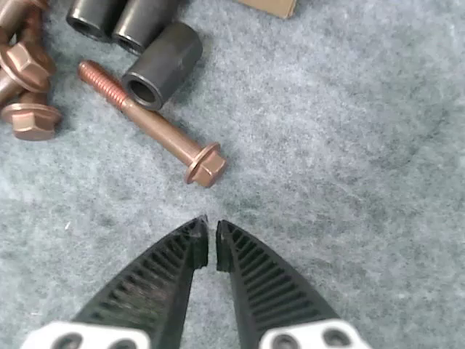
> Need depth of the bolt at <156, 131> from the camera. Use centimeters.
13.2 cm
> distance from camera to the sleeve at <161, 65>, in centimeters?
12.4 cm
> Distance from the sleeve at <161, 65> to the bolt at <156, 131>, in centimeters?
2.5 cm
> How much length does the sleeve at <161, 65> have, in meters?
0.036 m
